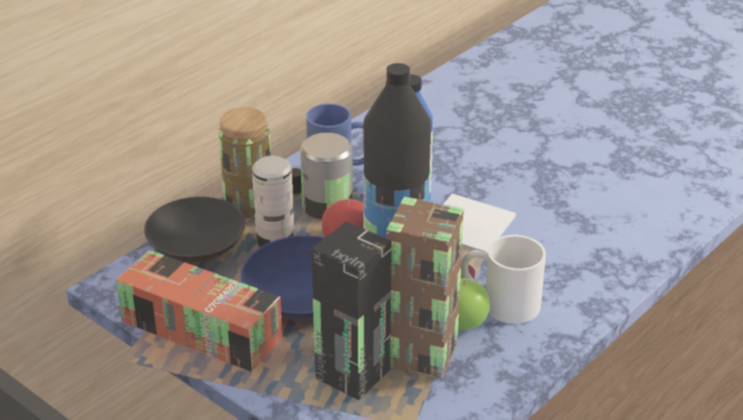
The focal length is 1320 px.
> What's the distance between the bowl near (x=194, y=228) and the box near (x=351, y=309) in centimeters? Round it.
43cm
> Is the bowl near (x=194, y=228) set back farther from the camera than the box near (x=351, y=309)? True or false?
True
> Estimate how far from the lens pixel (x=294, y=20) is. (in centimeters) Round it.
238cm
